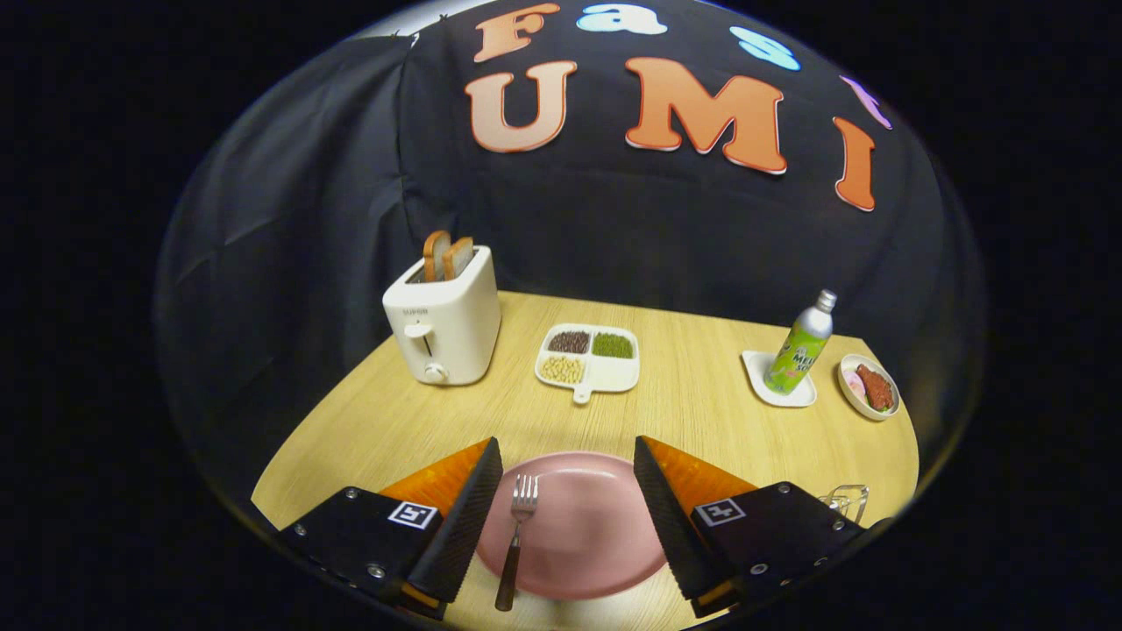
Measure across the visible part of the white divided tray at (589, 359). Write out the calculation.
Actual size ≈ 16.0 cm
Opposite edges: (536, 360), (639, 369)
Size in the image = √((639 - 536)² + (369 - 360)²) = 103 px
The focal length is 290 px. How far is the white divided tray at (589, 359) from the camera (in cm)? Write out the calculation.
Distance from the camera = focal length × actual size / size in the image = 290 × 16.0 / 103 = 45.0 cm
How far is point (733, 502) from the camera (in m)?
0.064
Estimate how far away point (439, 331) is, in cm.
32.4
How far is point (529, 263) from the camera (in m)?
0.747
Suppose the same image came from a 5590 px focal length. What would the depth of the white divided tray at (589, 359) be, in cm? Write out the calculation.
Distance from the camera = focal length × actual size / size in the image = 5590 × 16.0 / 103 = 868.3 cm
